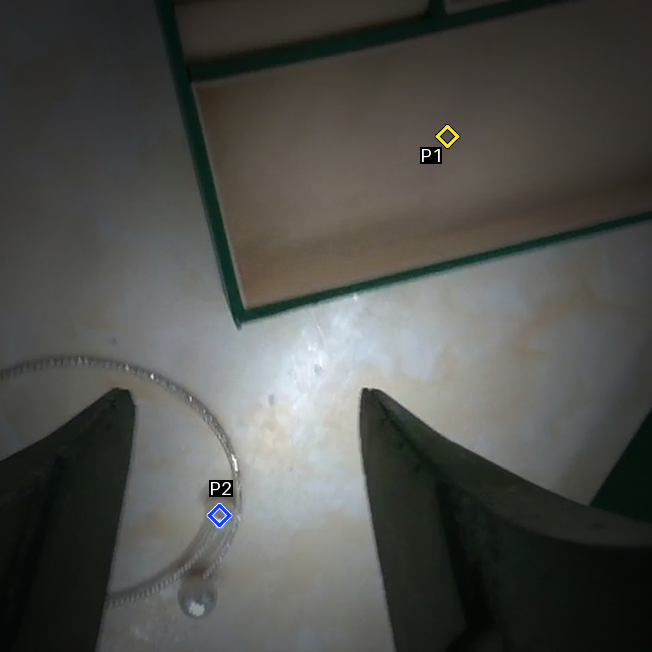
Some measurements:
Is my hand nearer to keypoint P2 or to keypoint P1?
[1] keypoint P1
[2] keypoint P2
2
